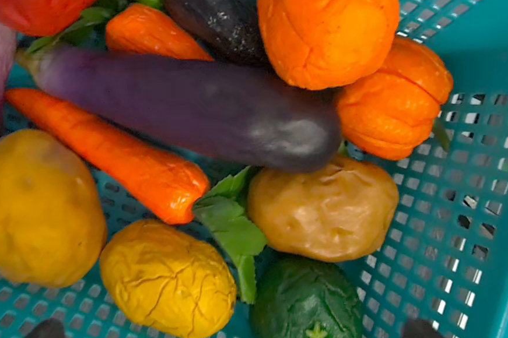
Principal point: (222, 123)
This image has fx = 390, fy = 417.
Q: Suppose the camera sits at the origin with axes x right, y down, z forward. Where, in cm, is the eggplant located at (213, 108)?
A: (-1.0, -0.5, 20.3)
